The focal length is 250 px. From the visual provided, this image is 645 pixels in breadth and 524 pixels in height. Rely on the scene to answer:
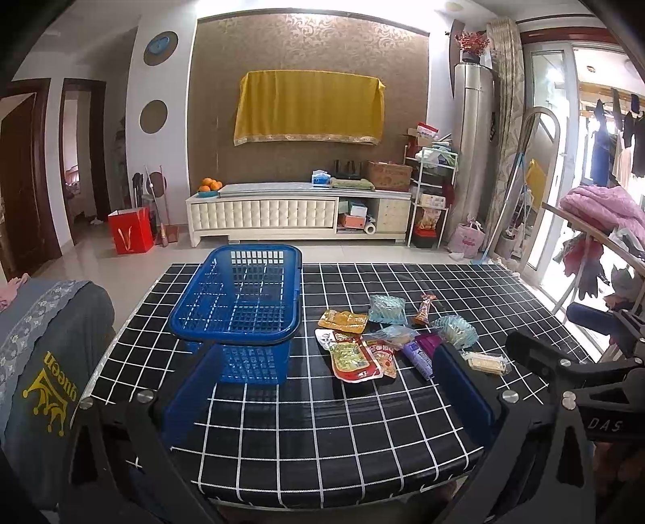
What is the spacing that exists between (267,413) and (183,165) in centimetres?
209.4

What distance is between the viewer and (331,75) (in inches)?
58.12

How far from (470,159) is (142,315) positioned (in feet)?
7.196

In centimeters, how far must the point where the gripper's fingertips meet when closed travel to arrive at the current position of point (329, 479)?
23.2

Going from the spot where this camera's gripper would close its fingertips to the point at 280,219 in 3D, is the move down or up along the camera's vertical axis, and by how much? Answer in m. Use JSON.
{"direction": "up", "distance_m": 0.401}

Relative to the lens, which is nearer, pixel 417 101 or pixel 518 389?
pixel 518 389

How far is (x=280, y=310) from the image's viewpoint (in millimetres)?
505

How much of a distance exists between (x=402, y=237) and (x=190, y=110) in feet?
6.864

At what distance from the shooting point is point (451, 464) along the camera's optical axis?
22.1 cm

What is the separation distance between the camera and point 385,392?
34.0cm

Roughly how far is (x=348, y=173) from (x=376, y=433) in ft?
6.214

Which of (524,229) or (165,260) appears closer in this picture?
(165,260)

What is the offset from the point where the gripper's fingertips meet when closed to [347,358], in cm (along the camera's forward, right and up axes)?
(26.1, 3.4, -11.1)

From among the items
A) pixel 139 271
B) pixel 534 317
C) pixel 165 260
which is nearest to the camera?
pixel 534 317

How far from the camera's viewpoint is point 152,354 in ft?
1.149

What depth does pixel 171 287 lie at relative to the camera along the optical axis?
539mm

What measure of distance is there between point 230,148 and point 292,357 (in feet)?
6.219

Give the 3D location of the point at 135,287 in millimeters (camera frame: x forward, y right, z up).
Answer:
(1207, -1200, -110)

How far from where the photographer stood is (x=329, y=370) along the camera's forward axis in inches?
14.83

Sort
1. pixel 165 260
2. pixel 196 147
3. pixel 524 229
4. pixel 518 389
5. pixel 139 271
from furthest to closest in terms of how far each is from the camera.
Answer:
1. pixel 524 229
2. pixel 196 147
3. pixel 165 260
4. pixel 139 271
5. pixel 518 389

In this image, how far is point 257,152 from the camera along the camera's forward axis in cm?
177.7

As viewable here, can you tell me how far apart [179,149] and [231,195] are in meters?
0.739

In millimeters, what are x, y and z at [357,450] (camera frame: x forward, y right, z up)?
(255, 39, -232)

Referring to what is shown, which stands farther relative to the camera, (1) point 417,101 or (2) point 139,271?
(1) point 417,101

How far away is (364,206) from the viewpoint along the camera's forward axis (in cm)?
180.1

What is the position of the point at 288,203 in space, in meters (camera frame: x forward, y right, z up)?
(1.682, -0.268, 0.472)

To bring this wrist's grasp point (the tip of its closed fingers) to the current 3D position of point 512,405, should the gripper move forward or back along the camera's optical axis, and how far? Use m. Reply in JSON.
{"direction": "back", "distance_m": 0.074}
